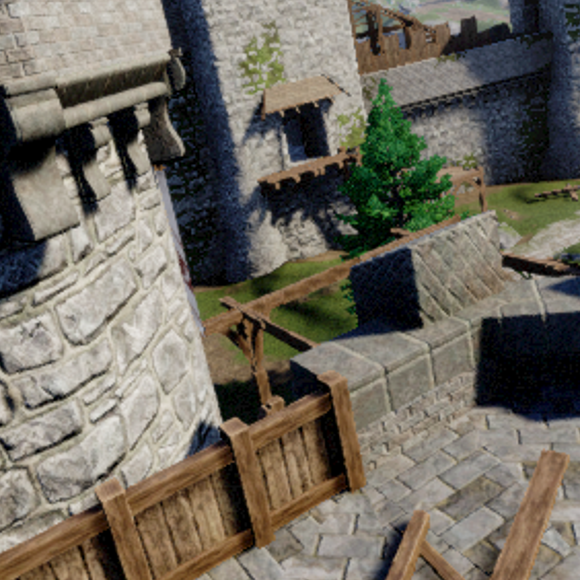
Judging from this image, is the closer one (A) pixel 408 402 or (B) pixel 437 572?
(B) pixel 437 572

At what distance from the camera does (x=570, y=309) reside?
24.0ft

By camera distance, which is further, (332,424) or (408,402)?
(408,402)

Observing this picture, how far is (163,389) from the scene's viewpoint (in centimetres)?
843

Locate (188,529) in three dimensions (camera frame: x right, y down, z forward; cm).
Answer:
(-92, 209, 608)

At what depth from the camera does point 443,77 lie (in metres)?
44.8

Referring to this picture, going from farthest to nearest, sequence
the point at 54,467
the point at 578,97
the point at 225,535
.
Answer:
1. the point at 578,97
2. the point at 54,467
3. the point at 225,535

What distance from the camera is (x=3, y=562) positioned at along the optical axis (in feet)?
17.0

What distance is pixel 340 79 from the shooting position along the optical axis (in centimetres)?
3988

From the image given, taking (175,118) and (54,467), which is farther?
(175,118)

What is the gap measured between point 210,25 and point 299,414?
107ft

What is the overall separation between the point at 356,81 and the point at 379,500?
37276 mm

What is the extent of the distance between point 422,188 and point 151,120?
1706 centimetres

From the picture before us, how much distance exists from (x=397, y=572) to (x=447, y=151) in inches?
1752

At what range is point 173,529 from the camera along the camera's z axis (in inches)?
236

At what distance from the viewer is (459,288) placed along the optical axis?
7.66 metres

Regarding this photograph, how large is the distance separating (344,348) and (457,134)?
42.9 m

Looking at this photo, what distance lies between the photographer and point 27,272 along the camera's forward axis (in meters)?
6.26

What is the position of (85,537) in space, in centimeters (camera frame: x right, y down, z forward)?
(-167, 197, 550)

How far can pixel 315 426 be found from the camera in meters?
6.60

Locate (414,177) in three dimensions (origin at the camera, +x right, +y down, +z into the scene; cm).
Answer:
(416, -388, 2220)

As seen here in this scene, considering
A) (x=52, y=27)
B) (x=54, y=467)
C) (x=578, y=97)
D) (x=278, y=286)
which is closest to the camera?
(x=52, y=27)

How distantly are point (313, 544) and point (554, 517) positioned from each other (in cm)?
213
